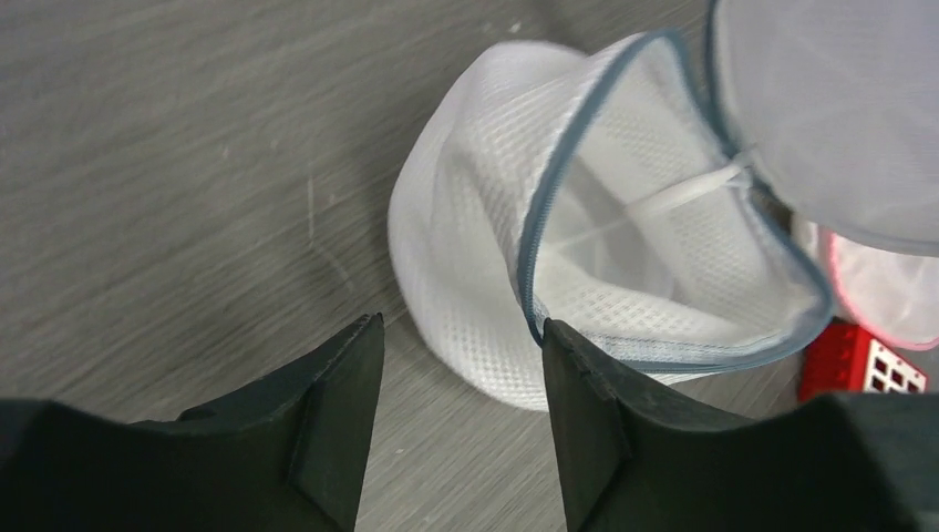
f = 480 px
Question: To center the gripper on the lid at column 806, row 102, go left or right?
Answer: Right

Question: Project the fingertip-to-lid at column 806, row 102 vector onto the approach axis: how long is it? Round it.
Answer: 9 cm

